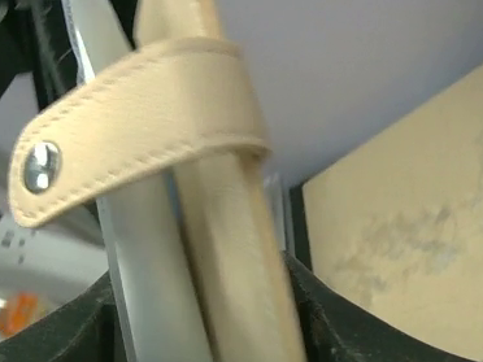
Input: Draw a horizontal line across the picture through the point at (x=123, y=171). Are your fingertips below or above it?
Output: below
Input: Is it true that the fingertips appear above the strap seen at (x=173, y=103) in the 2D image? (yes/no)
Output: no
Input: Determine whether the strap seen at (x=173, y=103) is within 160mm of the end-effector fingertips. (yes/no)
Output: yes
